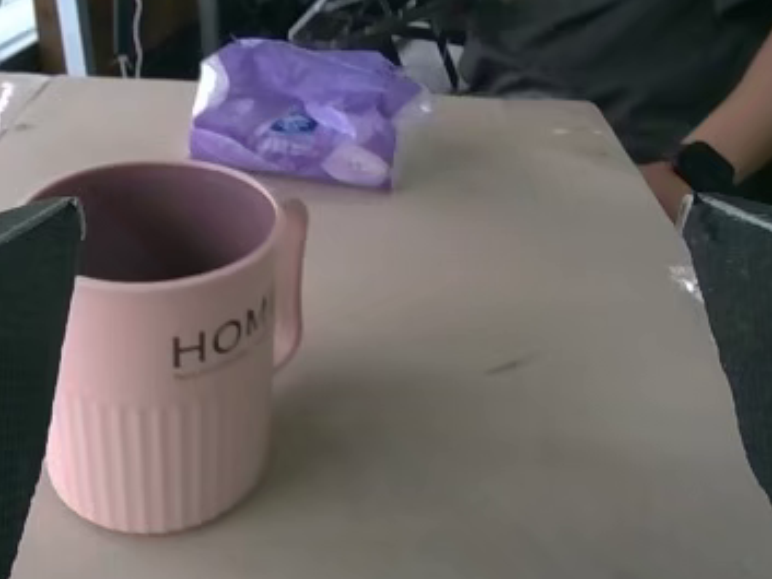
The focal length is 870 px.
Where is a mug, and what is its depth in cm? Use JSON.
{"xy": [186, 291], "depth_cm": 22.9}
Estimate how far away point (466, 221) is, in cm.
45.7
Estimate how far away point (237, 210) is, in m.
0.290
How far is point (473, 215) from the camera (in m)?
0.463
